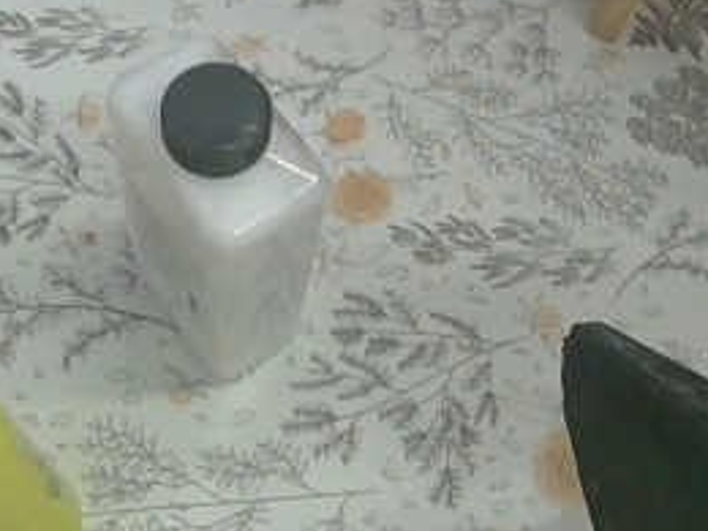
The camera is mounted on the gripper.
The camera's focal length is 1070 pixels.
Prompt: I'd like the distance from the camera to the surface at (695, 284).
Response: 52.7 centimeters

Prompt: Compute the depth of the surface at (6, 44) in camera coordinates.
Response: 53.0 centimeters

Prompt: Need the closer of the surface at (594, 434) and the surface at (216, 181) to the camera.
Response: The surface at (594, 434)

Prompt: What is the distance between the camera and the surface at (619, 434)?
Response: 13.1 centimeters

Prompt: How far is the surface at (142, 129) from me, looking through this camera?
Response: 33.8 centimeters

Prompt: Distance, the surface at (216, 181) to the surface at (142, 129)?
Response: 3.0 centimeters

